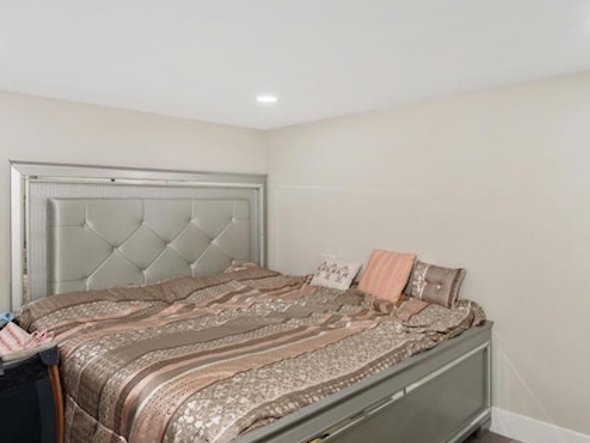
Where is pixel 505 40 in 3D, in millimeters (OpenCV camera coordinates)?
(987, -850, 1974)

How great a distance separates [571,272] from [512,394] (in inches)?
35.2

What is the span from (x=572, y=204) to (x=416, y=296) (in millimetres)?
1155

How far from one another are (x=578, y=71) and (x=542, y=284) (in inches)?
50.5

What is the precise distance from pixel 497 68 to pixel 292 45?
3.90ft

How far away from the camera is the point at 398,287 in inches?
123

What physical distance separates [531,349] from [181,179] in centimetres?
293

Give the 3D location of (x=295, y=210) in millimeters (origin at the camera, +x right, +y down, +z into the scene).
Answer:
(16, -111, 4224)

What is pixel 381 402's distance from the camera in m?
2.01

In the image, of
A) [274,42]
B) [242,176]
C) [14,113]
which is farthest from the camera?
[242,176]

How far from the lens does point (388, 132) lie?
3421 mm

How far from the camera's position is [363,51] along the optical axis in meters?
2.16

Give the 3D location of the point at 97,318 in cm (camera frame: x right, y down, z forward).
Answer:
(-119, 59, 275)

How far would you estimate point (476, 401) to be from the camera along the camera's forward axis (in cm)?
274

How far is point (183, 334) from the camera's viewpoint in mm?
2472

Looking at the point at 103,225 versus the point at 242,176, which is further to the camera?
the point at 242,176

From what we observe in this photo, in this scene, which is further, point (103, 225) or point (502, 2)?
point (103, 225)

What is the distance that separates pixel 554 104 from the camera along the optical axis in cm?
256

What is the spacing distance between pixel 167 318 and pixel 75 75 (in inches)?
60.9

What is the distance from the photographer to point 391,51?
2.15 m

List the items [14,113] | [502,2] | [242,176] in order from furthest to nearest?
[242,176], [14,113], [502,2]

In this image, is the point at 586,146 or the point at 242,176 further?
the point at 242,176

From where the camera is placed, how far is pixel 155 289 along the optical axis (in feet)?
10.9
